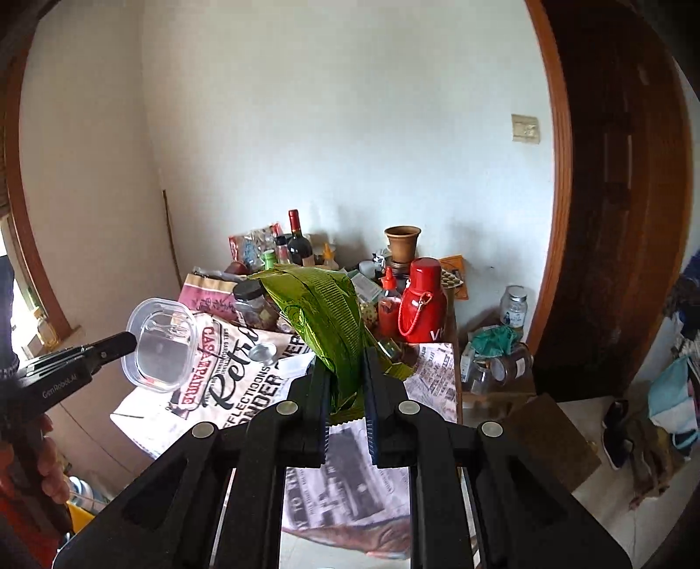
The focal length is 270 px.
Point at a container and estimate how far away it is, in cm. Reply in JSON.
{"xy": [514, 301], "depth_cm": 74.0}
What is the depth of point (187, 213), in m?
1.004
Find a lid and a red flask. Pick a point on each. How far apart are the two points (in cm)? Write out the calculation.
Lid: at (164, 327), depth ≈ 19.1 cm
Red flask: at (424, 301), depth ≈ 51.0 cm
Offset across the image ≈ 31.1 cm
Depth offset = 51.0 − 19.1 = 31.9 cm
Distance = √(offset across the image² + depth offset²) = √(31.1² + 31.9²) = 44.6 cm
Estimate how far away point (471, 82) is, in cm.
52.2
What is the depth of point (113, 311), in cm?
79.8
